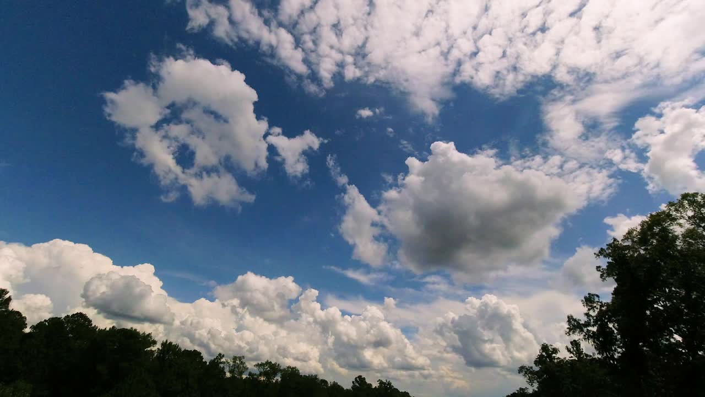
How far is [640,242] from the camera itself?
38406 mm

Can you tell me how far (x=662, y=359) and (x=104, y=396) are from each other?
61.6 meters

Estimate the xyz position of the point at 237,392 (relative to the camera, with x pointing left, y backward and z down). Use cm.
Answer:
(2297, -6725, 3865)

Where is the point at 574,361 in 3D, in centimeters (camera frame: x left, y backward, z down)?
(-3046, -4631, 2231)

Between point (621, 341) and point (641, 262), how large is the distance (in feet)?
35.2

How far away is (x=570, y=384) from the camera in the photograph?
45.8 meters

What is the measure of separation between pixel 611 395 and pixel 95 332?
90.2m

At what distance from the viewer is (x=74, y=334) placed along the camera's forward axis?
230ft

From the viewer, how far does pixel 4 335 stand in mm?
54438

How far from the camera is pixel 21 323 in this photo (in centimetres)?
6209

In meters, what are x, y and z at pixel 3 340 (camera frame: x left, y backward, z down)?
(55.48, -53.72, 22.55)

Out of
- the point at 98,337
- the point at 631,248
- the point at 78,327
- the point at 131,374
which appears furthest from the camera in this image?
the point at 78,327

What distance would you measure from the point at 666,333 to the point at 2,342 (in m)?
90.3

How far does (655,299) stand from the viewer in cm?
3609

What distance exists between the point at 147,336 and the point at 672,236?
79206mm

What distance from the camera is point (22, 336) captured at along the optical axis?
2375 inches

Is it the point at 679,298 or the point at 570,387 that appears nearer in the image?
the point at 679,298

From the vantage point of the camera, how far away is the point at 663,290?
3434 centimetres

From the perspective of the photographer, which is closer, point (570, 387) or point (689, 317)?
point (689, 317)

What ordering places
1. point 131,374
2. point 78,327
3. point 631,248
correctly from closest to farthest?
point 631,248
point 131,374
point 78,327

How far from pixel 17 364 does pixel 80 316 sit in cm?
2233

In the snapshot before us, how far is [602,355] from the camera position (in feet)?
140

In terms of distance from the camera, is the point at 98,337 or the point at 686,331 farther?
the point at 98,337
